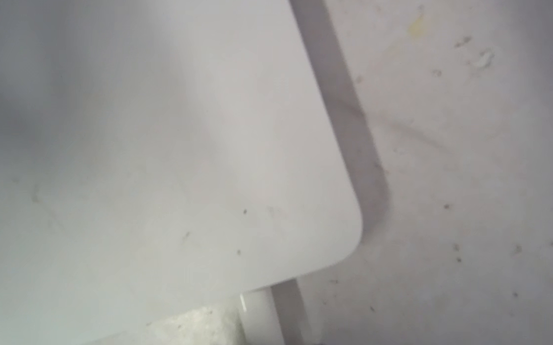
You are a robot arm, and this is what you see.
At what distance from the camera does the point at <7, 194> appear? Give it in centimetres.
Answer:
9.3 cm
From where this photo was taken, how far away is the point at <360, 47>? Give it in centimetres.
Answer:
8.8 cm
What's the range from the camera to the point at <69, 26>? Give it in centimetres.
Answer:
8.5 cm
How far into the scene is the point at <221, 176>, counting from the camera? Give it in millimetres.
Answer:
87 mm
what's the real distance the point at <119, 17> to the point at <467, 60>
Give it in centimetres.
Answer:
8.8 cm
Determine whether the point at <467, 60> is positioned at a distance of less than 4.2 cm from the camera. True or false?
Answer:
false
